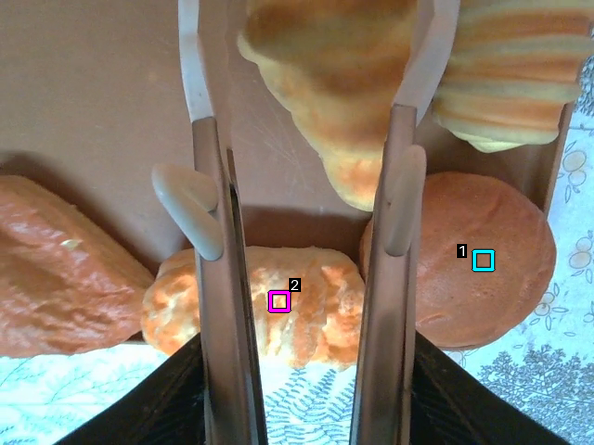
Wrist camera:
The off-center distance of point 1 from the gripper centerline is 3.1 inches to the right.
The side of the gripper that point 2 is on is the left.
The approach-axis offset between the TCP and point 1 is 2.5 inches.
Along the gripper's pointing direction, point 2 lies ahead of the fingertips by 2.5 inches.
